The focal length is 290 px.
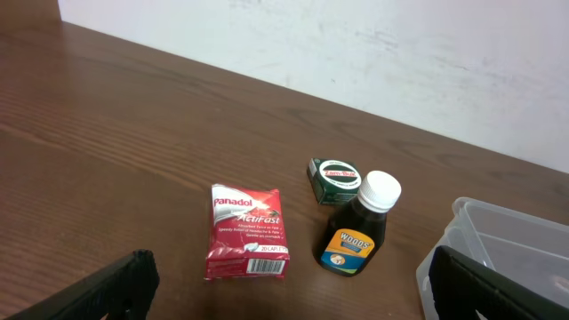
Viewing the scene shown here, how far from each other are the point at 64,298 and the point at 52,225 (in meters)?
0.246

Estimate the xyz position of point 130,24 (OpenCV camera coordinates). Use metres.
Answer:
(-0.331, -0.289, 0.606)

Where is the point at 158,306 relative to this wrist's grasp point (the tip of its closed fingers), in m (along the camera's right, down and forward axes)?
(-0.097, 0.078, 0.125)

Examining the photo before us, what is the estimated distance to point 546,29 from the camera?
486mm

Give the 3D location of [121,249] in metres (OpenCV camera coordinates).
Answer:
(-0.143, 0.077, 0.248)

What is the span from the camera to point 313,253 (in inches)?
11.63

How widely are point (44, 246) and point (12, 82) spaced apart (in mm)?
308

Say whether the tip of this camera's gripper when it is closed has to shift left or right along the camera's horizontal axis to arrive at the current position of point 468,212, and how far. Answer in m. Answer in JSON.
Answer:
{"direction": "right", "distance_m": 0.158}

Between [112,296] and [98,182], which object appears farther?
[98,182]

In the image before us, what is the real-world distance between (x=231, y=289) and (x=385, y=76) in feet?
1.627

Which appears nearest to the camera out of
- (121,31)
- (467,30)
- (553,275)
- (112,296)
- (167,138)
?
(112,296)

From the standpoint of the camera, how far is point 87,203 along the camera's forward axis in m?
0.277

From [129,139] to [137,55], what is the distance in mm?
290

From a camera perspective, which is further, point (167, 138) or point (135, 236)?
point (167, 138)

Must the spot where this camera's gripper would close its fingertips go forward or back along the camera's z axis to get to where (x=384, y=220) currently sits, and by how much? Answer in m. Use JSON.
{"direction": "forward", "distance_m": 0.146}

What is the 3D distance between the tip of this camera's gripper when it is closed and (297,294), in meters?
0.182

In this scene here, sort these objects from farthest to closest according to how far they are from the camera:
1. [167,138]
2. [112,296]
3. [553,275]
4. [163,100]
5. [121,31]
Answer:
[121,31]
[163,100]
[167,138]
[553,275]
[112,296]

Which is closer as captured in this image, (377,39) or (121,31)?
(377,39)

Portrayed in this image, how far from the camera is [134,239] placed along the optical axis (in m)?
0.258

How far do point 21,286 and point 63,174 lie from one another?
0.408 ft

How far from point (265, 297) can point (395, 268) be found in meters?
0.147

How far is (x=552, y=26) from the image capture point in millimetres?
482

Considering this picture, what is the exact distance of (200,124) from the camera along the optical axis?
0.433m

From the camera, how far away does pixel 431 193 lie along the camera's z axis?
17.22 inches

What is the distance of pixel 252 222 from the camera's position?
261 mm

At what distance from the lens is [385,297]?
10.83 inches

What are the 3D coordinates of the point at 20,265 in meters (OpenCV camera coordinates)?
(-0.204, 0.080, 0.219)
